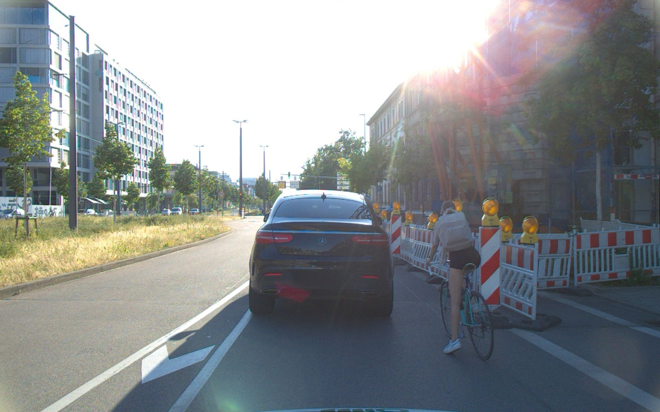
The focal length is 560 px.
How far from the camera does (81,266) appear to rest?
38.4 ft

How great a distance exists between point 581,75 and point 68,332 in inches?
442

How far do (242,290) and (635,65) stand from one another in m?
8.74

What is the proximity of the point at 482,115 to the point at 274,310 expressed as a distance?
1166 cm

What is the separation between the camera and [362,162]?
43.7 meters

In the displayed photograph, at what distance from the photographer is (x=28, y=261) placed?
464 inches

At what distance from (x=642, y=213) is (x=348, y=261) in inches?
523

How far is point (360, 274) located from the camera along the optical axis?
22.8 feet

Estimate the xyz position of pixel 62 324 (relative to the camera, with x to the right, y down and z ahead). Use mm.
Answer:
(-3440, 1470, 7004)

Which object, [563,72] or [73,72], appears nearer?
[563,72]

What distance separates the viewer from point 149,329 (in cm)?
686

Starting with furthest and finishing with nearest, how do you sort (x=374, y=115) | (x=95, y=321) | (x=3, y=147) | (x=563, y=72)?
(x=374, y=115) > (x=3, y=147) > (x=563, y=72) > (x=95, y=321)

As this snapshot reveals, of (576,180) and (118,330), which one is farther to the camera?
(576,180)

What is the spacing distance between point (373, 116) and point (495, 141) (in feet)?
169

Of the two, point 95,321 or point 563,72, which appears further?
point 563,72

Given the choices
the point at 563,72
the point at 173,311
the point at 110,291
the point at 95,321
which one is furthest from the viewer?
the point at 563,72

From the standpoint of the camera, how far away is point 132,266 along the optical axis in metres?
13.3

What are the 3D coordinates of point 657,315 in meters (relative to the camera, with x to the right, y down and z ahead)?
(4.78, 1.60, 8.24)

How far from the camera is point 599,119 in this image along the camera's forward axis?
39.7ft

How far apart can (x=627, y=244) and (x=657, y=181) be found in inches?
256

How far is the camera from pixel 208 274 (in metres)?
12.1

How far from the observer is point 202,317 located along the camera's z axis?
25.0 ft

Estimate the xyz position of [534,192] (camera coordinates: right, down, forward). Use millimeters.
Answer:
(5862, -292, 16370)
